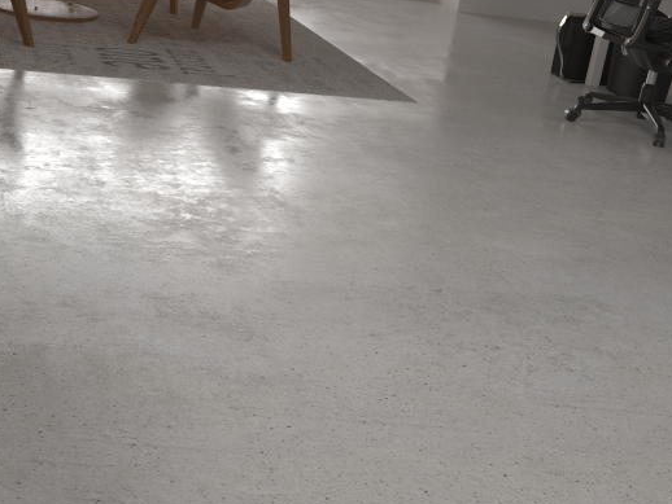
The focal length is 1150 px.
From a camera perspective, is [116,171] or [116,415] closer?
[116,415]

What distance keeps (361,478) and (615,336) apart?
1.15 m

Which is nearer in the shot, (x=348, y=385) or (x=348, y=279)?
(x=348, y=385)

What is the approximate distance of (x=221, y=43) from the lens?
6197 mm

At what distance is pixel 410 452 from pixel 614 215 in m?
2.12

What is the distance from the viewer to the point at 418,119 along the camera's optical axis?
17.0 feet

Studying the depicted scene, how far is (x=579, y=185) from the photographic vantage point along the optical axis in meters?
4.51

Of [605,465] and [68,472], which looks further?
[605,465]

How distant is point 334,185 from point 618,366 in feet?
4.51

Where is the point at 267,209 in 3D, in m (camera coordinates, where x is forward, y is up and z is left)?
(3.62, 0.14, 0.22)

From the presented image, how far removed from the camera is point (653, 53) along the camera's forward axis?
18.2 feet

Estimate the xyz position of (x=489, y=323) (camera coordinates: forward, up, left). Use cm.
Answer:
(303, -18, -40)

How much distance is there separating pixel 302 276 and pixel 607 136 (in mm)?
2766

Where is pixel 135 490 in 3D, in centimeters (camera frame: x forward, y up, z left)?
(201, -42, 35)

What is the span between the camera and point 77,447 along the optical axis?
6.92 feet

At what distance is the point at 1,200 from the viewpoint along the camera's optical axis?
329 cm

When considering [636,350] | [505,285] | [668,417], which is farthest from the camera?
[505,285]

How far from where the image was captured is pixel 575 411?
2.62 metres

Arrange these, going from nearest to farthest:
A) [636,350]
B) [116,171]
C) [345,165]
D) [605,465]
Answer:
[605,465], [636,350], [116,171], [345,165]

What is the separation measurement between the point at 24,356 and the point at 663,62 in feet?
13.2

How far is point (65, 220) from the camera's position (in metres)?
3.22

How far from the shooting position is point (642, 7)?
17.7ft

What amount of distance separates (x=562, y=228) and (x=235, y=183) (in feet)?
3.64
